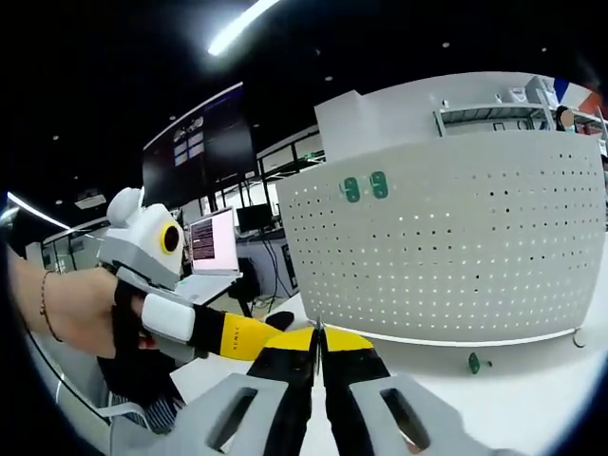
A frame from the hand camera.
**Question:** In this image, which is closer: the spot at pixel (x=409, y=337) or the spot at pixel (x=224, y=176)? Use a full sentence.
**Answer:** In the depth comparison of the spot at pixel (x=409, y=337) and the spot at pixel (x=224, y=176), the closer one is the spot at pixel (x=409, y=337).

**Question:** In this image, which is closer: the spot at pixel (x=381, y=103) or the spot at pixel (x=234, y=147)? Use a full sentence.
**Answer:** In the depth comparison of the spot at pixel (x=381, y=103) and the spot at pixel (x=234, y=147), the closer one is the spot at pixel (x=234, y=147).

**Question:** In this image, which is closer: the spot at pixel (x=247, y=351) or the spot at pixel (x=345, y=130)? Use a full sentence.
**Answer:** In the depth comparison of the spot at pixel (x=247, y=351) and the spot at pixel (x=345, y=130), the closer one is the spot at pixel (x=247, y=351).

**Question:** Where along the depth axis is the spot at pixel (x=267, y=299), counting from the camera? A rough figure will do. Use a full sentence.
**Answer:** In this image, the depth of the spot at pixel (x=267, y=299) is roughly 2554 mm.

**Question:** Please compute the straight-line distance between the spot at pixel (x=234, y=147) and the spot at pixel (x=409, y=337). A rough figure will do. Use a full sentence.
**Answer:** The 3D distance between the spot at pixel (x=234, y=147) and the spot at pixel (x=409, y=337) comes to 676 mm.

